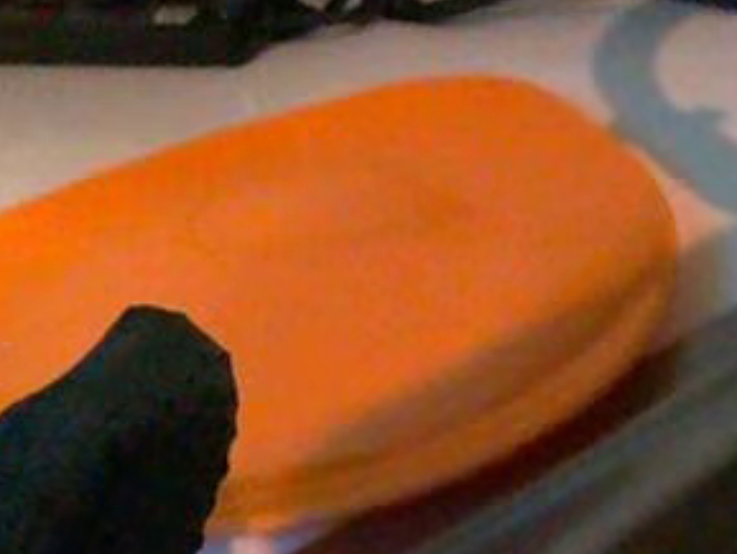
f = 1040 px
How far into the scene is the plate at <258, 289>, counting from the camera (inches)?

12.1 inches.

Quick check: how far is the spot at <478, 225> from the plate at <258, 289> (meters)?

0.068 meters.

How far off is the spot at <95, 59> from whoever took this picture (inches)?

22.3 inches.

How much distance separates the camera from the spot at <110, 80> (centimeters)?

54.4 centimeters.

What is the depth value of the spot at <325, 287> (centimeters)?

30.0 centimeters.

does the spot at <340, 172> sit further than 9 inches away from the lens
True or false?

True.

